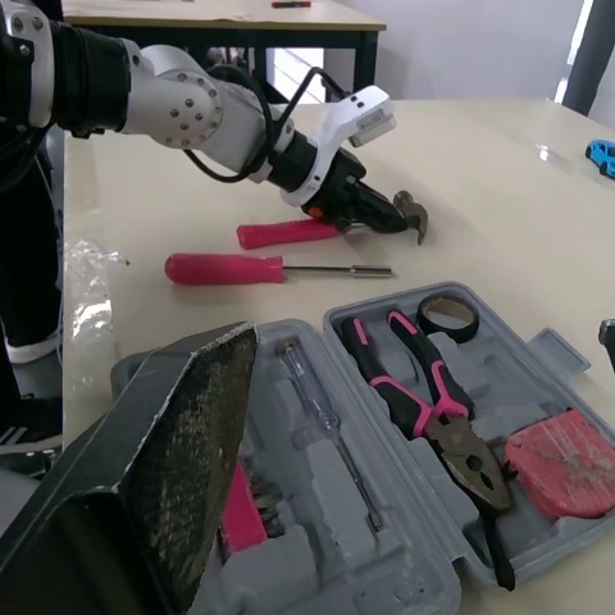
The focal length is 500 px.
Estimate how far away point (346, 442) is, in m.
0.266
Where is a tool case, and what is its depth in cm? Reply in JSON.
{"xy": [328, 564], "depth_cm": 21.6}
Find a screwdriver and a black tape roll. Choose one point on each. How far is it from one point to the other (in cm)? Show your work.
Screwdriver: pixel (192, 269), depth ≈ 37.6 cm
Black tape roll: pixel (440, 313), depth ≈ 36.6 cm
Offset in the image plane ≈ 18.7 cm
Depth offset = 37.6 - 36.6 = 1.0 cm
Total distance = sqrt(offset in the image plane^2 + depth offset^2) = sqrt(18.7^2 + 1.0^2) = 18.7 cm
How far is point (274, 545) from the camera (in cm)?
21.4
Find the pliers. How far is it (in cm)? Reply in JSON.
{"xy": [442, 423], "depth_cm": 28.4}
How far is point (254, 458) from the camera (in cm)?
25.2
